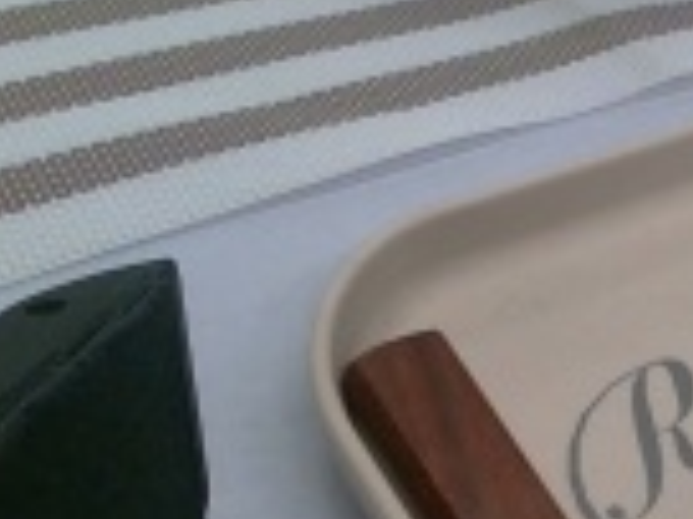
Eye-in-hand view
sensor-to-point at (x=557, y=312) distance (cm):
18.0
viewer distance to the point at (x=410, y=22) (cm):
24.2
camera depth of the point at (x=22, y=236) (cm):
19.5
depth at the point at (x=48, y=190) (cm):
20.2
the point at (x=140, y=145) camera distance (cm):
21.1
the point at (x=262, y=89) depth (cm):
22.4
